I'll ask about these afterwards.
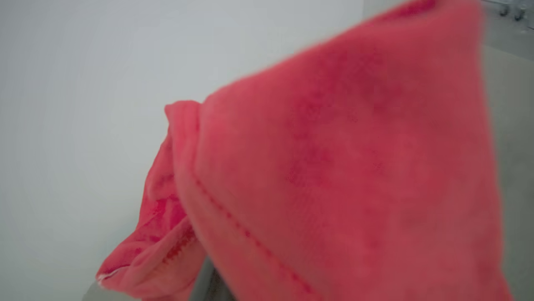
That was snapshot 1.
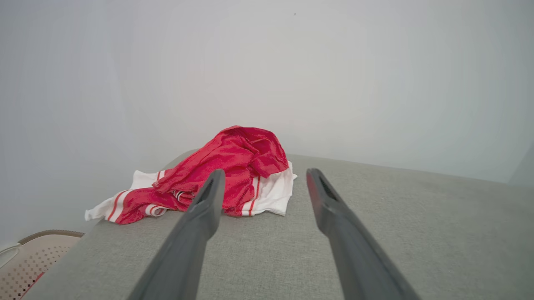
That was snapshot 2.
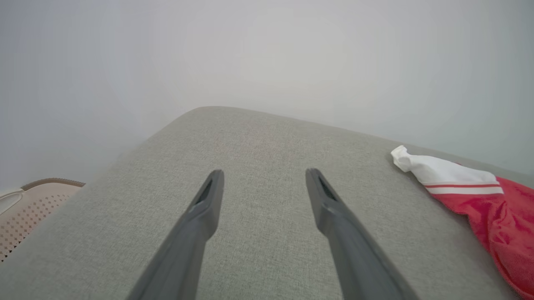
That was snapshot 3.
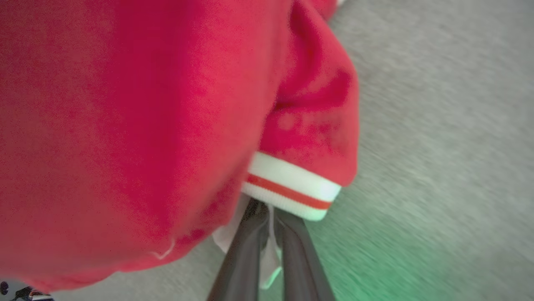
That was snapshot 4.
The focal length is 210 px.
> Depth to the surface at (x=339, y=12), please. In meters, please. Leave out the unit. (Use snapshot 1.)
0.530
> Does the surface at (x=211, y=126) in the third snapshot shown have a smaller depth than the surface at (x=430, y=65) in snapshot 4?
no
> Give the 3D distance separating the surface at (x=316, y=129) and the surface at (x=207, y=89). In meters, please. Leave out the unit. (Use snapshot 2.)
0.340
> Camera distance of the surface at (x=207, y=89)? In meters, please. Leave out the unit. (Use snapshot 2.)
0.592
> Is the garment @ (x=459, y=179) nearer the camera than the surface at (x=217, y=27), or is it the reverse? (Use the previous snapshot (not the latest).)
garment @ (x=459, y=179)
